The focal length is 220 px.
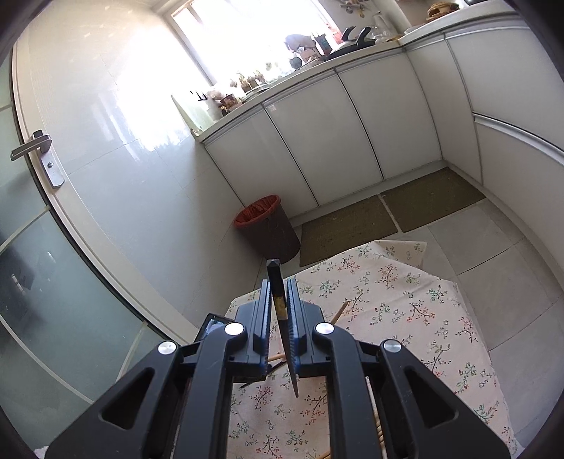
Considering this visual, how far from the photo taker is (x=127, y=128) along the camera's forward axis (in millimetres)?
631

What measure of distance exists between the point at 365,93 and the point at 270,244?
895 mm

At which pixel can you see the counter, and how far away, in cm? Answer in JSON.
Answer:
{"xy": [405, 311], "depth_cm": 33.7}

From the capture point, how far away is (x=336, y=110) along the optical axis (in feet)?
2.958

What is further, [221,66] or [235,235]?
[221,66]

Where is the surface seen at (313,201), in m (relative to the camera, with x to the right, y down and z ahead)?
(0.203, -0.185, 1.216)

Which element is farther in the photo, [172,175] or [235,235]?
[235,235]

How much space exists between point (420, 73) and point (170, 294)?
1.422 meters

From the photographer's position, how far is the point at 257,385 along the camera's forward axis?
0.367 m

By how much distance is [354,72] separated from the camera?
771 millimetres

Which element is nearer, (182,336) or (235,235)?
(182,336)

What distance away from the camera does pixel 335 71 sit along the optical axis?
78.4 centimetres

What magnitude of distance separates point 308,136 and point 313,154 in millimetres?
97

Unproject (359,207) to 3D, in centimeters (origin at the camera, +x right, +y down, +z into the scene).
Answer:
(45.3, -14.6, 115.7)

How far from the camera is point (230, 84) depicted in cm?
135.2

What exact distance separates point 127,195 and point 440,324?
0.894 m

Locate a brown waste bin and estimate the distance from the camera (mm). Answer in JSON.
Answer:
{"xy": [270, 226], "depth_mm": 1018}

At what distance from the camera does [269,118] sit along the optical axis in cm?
97.0

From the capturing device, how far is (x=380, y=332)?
0.335 m
